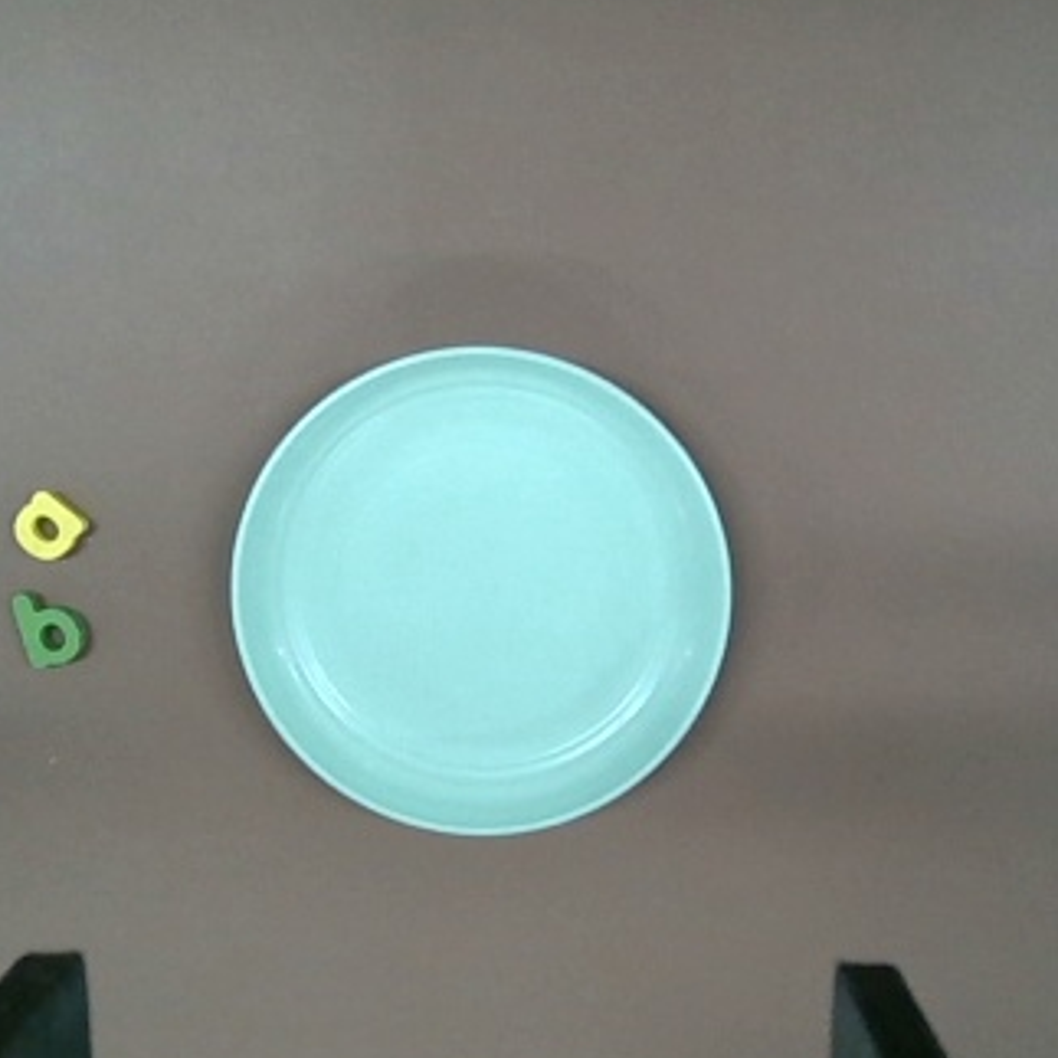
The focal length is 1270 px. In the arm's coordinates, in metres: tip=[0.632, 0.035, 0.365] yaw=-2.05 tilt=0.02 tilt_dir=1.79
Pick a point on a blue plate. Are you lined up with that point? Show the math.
Blue plate: at (476, 548)
Spot straight below the gripper: (532, 562)
Error right in the image ≈ -0.023 m
Error up in the image ≈ 0.006 m
Image right, in the arm's axes = (cos(yaw), sin(yaw)) = (cos(-2.05), sin(-2.05)) = (-0.461, -0.887)
Image up, in the arm's axes = (-sin(yaw), cos(yaw)) = (0.887, -0.461)
Move = error right × image right + error up × image up = -0.023 × (-0.461, -0.887) + 0.006 × (0.887, -0.461) = (0.016, 0.018) m
Target = tip + move = (0.632, 0.035) + (0.016, 0.018) = (0.648, 0.053) m
Length of the move = √(0.016² + 0.018²) = 0.024 m
Lined up (within 0.02 m)? 0.024 ≥ 0.02, so no
